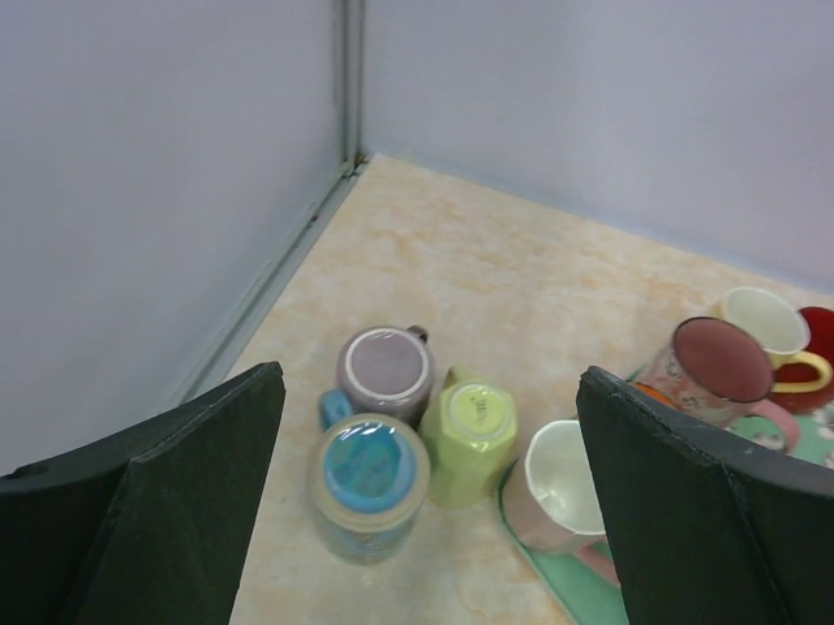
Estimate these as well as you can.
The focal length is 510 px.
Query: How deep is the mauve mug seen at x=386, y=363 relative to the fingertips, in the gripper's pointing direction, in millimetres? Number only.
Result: 162
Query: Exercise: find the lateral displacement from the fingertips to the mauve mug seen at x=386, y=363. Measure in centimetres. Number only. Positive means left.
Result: +3.4
